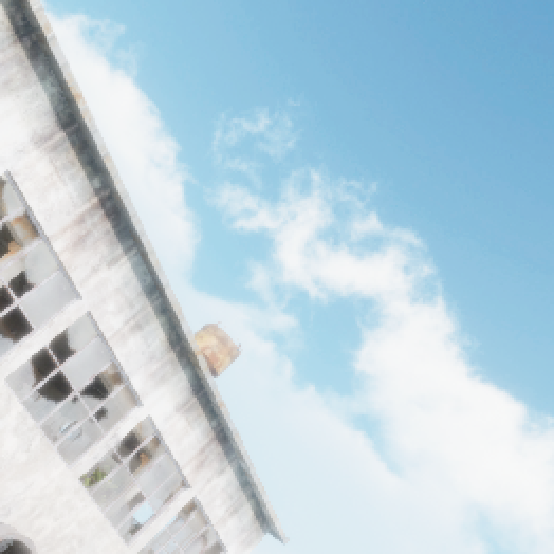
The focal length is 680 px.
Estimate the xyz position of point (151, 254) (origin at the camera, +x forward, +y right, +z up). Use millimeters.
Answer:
(16428, -3211, 531)

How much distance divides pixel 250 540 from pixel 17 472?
10936mm

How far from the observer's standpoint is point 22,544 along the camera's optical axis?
1650 cm

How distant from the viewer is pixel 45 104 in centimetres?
1371

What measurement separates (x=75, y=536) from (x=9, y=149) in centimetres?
1079

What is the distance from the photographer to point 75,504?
57.6 feet

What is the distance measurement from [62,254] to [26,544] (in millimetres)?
7310

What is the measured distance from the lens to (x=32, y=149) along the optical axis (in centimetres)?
1378

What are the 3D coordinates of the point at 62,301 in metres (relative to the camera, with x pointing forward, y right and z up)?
(18.79, -6.28, -0.72)

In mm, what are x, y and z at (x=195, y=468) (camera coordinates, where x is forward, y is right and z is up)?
(20778, -2673, -5983)

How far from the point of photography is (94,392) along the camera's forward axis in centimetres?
3217

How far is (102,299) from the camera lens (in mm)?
16260

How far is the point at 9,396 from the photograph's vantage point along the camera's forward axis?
15080 mm

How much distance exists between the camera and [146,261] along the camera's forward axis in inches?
657

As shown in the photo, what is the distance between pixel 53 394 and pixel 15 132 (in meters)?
22.1

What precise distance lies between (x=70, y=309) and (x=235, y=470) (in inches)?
370

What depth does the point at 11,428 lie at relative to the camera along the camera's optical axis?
15374 mm
